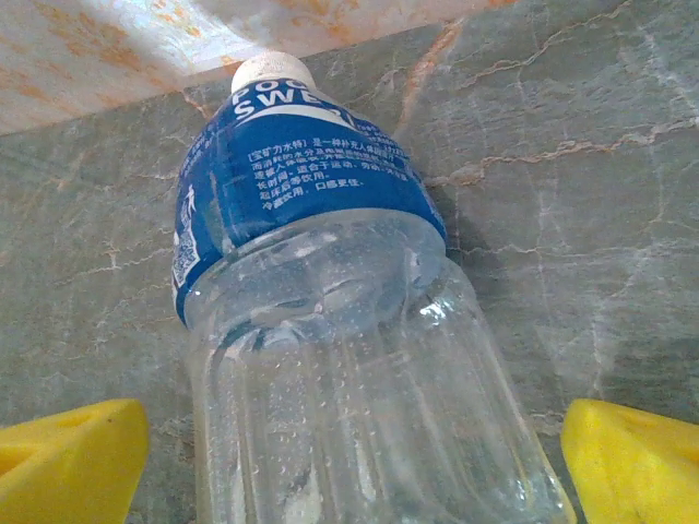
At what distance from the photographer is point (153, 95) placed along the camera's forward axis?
256mm

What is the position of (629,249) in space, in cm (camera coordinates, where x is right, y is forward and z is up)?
(6.5, 10.0, 0.2)

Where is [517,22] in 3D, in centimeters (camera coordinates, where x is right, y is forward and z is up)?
(5.1, 13.1, 7.3)

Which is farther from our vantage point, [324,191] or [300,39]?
[300,39]

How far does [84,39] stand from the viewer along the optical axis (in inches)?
9.11

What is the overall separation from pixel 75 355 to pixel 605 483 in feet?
0.827

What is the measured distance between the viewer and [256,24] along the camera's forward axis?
0.611 feet

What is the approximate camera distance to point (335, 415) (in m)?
0.100

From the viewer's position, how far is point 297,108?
0.097 meters

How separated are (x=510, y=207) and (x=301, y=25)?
0.122 metres

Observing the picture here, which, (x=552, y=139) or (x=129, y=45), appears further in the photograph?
(x=129, y=45)

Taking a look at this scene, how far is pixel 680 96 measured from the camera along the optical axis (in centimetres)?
10.2

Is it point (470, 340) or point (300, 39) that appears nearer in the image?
point (470, 340)

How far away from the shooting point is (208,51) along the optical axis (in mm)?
215

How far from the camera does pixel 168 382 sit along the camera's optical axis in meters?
0.182

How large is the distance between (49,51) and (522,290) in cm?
30.0

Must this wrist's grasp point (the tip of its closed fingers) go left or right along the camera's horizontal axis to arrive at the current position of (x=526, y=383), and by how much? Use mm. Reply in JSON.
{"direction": "right", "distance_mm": 42}

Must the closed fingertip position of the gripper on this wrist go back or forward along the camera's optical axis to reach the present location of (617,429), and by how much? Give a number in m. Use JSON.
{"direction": "back", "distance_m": 0.018}

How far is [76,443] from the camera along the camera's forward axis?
72mm

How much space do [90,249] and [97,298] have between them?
0.037 m

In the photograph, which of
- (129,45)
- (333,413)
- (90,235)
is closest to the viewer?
(333,413)

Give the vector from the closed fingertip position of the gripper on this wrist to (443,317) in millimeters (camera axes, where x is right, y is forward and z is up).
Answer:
(22, 12, 21)

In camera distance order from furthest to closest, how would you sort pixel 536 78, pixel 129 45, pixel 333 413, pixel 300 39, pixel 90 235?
pixel 90 235 > pixel 129 45 > pixel 300 39 > pixel 536 78 > pixel 333 413

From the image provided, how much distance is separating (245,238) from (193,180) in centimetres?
2.5

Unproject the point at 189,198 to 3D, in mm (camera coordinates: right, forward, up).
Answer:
(-37, 96, 14)

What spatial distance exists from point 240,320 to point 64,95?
321 millimetres

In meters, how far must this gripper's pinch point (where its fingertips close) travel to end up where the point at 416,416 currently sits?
0.016
